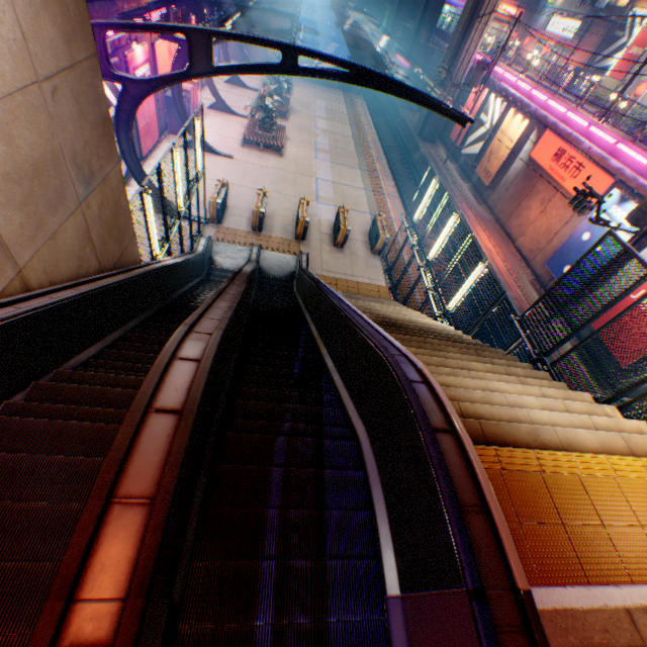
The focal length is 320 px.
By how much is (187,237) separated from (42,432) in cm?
1263

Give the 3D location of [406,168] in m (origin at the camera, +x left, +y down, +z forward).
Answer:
(-7.48, -13.91, 29.00)

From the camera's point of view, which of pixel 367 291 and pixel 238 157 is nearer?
pixel 367 291

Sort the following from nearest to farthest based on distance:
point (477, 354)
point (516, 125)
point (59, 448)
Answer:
point (59, 448) → point (477, 354) → point (516, 125)

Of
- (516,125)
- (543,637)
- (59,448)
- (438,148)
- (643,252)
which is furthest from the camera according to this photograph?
(438,148)

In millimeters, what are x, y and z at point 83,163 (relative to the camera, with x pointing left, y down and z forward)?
(3444, -2299, 4641)

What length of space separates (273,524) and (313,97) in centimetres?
3816

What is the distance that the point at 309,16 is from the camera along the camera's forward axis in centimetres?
2014

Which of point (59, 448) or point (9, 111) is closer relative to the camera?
point (59, 448)

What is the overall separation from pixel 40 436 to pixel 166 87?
41.0 feet

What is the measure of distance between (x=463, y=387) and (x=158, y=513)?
444cm

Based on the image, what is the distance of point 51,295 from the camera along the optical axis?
13.2 ft

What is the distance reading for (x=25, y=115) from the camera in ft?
11.5

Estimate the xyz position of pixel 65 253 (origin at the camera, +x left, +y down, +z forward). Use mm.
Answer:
(3609, -982, 4520)

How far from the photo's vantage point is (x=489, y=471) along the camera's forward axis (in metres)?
3.30

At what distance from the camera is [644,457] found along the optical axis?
393 cm

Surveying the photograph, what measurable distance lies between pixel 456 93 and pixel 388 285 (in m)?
24.6

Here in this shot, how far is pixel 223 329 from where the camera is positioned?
3113mm

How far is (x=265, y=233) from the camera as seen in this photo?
51.0 feet

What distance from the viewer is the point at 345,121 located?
2961 centimetres

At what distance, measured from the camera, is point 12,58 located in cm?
323

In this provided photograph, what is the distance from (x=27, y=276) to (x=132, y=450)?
3407 mm

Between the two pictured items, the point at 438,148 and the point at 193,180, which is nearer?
the point at 193,180
